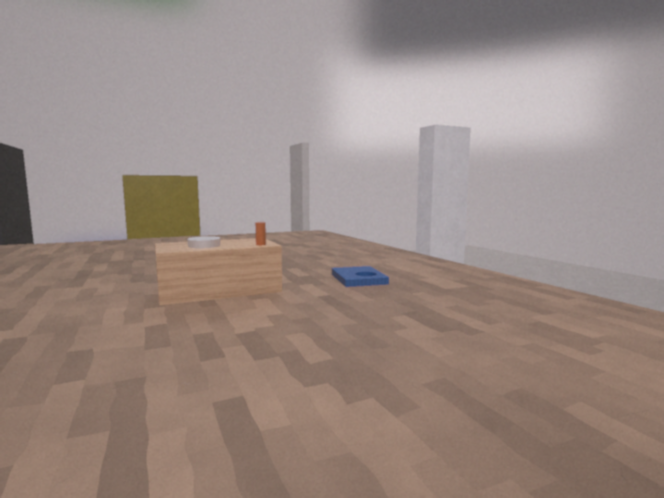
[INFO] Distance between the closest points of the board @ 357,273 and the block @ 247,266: 64 mm
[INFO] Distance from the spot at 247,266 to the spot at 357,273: 125 mm
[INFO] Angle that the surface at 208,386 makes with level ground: 0 deg
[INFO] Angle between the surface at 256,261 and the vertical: 0 deg
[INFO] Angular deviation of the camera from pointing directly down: 81 deg
